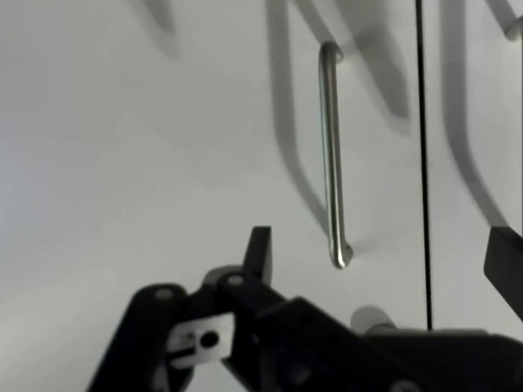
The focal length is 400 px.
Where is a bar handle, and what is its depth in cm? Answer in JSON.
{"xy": [330, 52], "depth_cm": 18.7}
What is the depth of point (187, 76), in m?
0.218
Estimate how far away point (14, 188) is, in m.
0.241
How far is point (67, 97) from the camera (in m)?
0.229
